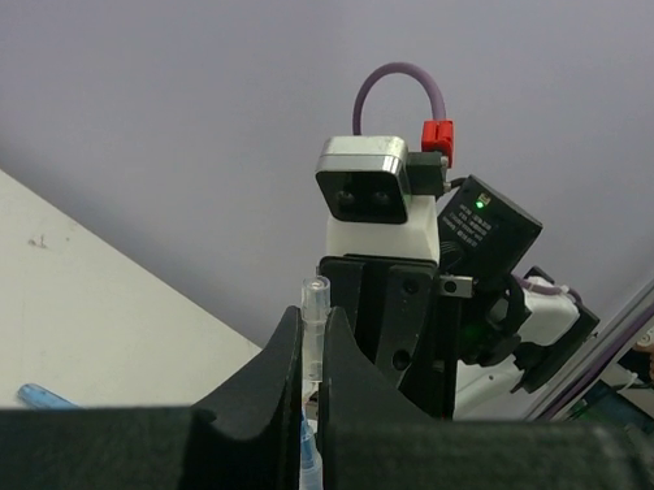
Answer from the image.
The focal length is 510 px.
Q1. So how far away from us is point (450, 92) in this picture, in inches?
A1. 26.6 inches

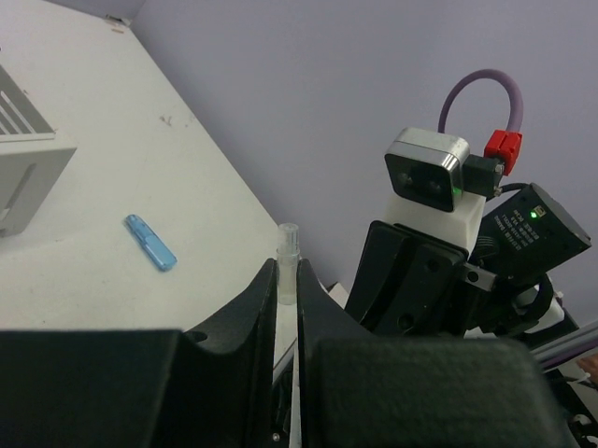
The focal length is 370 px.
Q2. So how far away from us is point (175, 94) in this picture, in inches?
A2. 29.1 inches

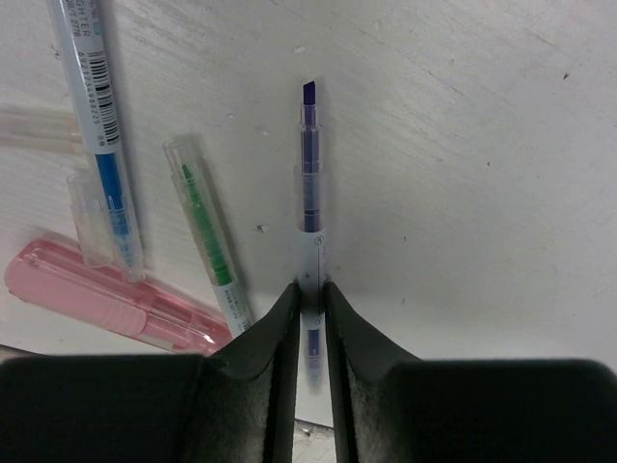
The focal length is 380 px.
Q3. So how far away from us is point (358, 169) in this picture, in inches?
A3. 4.7 inches

